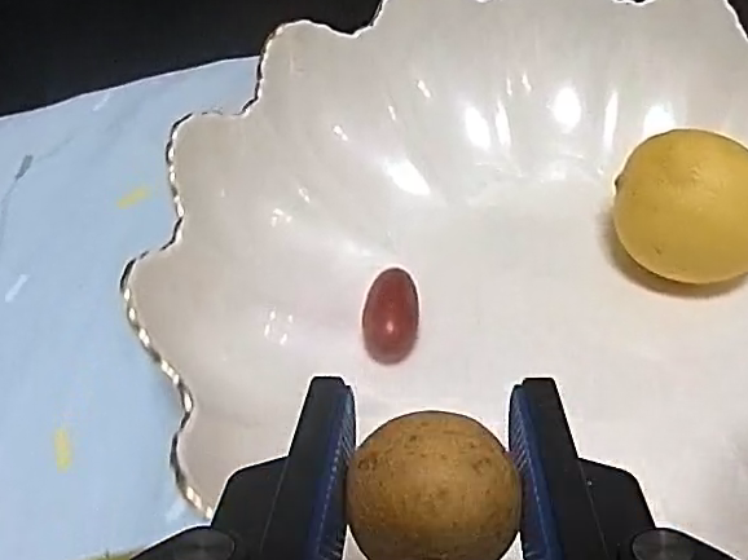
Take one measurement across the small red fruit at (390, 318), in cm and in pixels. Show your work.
True span: about 3.2 cm
Edge pixels: (390, 268), (390, 364)
Span in pixels = 364 - 268 = 96 px
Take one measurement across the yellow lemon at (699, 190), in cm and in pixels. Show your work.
True span: about 5.7 cm
Edge pixels: (683, 289), (709, 131)
Span in pixels = sqrt((709 - 683)^2 + (289 - 131)^2) = 160 px
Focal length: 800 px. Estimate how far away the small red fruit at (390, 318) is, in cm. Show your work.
Depth = focal length * true span / span in pixels = 800 * 3.2 / 96 = 26.7 cm
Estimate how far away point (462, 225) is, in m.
0.309
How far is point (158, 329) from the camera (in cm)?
20.7
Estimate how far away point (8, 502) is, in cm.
22.6
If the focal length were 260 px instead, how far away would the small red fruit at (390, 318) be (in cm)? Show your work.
Depth = focal length * true span / span in pixels = 260 * 3.2 / 96 = 8.7 cm
